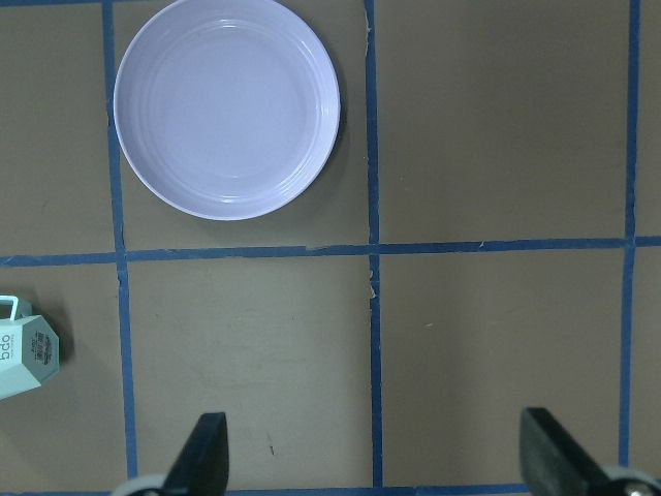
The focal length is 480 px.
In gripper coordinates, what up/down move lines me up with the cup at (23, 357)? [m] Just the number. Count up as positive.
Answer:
-0.062
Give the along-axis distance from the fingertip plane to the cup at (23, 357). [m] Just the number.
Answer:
0.242
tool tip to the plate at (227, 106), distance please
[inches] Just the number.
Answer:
14.3
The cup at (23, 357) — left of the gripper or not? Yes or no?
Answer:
yes
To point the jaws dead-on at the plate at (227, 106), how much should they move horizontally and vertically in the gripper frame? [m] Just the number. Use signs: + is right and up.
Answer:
(-0.113, 0.157)
